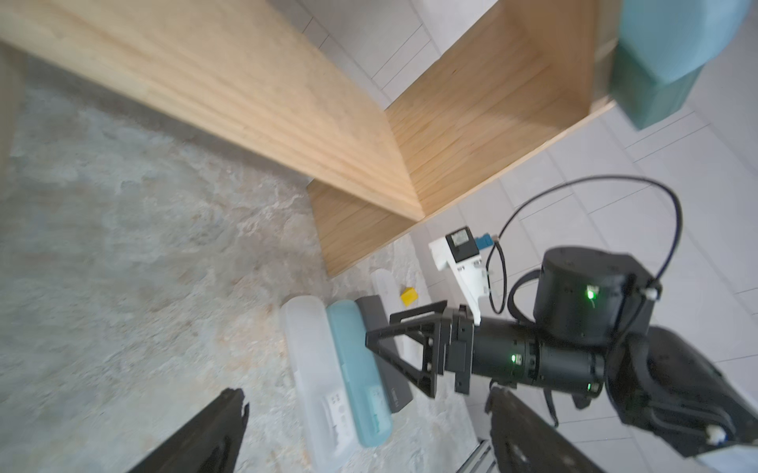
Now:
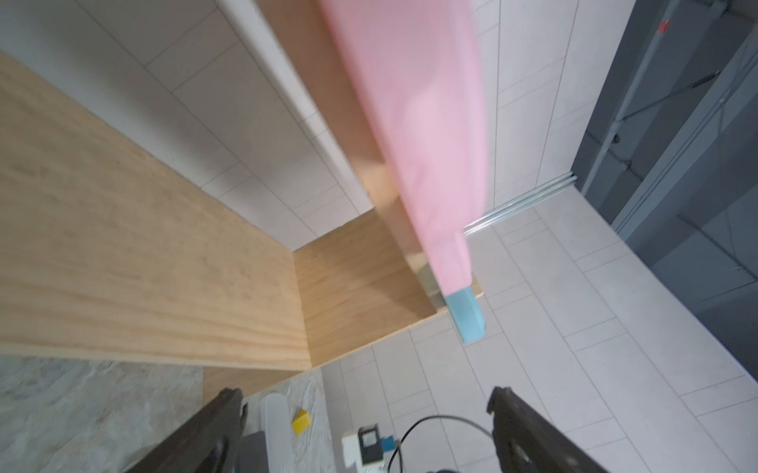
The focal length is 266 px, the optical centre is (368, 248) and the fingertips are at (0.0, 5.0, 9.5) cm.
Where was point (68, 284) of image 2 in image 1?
[211, 68]
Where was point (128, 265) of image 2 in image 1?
[251, 69]
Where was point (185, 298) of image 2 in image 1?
[305, 116]
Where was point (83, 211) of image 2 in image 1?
[201, 8]
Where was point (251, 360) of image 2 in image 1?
[374, 190]
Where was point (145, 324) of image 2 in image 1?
[281, 125]
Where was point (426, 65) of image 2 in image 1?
out of view
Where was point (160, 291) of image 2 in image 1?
[283, 101]
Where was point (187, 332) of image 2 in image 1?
[315, 145]
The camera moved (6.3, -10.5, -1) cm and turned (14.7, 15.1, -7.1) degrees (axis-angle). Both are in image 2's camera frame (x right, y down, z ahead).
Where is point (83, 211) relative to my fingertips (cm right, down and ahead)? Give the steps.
Match in image 1: (201, 8)
Lens distortion: small
Corrected for the turn = (201, 8) rotated by (-14.7, -15.1, 7.1) degrees = (161, 58)
Parallax in y = 58 - 211 = -153 px
Pixels from centre = 58 - 248 = -190 px
Depth = (focal length × move down - pixels from centre × move ahead) / parallax = (266 × (-10.5) - (-190) × (-1)) / (-153) = (-2793 - 190) / (-153) = -2983 / (-153) = 19.5 cm
Right of the camera = (x - centre x) × depth / focal length = (83 - 368) × 19.5 / 266 = -20.9 cm
Down from the camera = (y - centre y) × depth / focal length = (211 - 248) × 19.5 / 266 = -2.7 cm
Offset = (right, down, depth) - fingertips = (-20.9, -2.7, 19.5) - (0.0, 5.0, 9.5) = (-20.9, -7.7, 10.0) cm
Between the fingers? no
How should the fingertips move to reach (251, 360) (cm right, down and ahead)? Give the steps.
Match in image 1: (374, 190)
Lens distortion: small, but non-square pixels can throw off triangulation
Estimated depth ≈ 30.0 cm
Right of the camera ≈ -13.2 cm
Down from the camera ≈ 11.7 cm
Offset = (right, down, depth) - fingertips = (-13.2, 11.7, 30.0) - (0.0, 5.0, 9.5) = (-13.2, 6.7, 20.5) cm
Between the fingers? no
